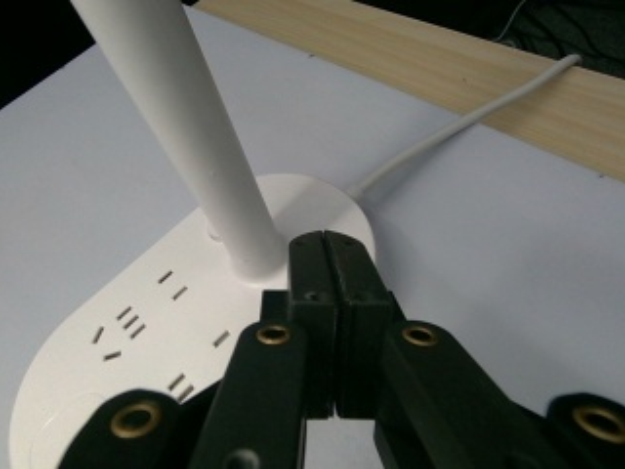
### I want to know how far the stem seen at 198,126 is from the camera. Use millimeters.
115mm.

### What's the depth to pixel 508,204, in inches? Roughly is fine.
Estimated at 9in.

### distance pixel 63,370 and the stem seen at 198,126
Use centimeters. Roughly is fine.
I'd say 13cm.

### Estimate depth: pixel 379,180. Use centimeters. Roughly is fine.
Depth: 24cm.

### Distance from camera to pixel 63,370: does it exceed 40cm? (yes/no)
no

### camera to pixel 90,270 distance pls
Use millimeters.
Maybe 240mm.

